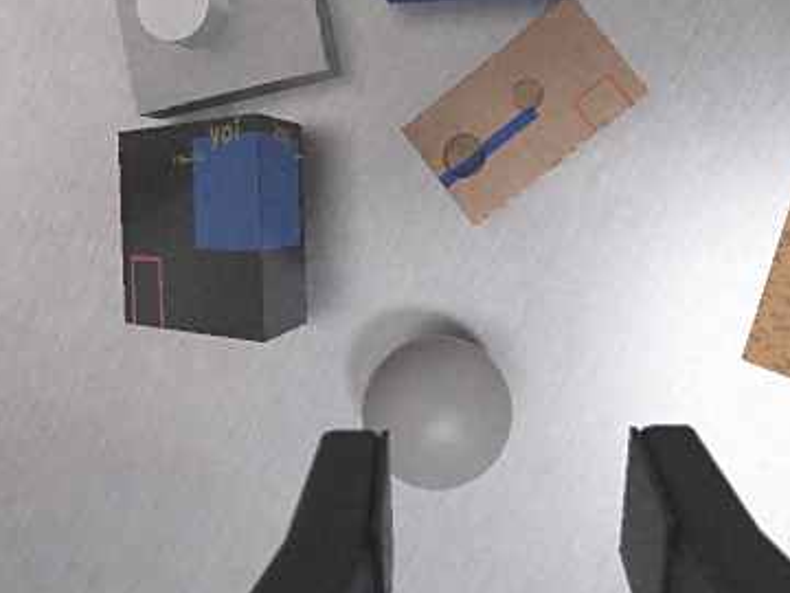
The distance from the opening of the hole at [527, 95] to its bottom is 0.5 cm.
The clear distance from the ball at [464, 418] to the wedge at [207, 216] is 3.8 cm.
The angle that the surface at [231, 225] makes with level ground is 30 degrees.
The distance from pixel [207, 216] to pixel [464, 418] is 12.5 cm.
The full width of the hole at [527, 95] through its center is 1.2 cm.
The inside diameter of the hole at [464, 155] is 1.7 cm.
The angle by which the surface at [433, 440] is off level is 10 degrees.
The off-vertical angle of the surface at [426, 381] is 54 degrees.
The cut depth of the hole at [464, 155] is 0.9 cm.
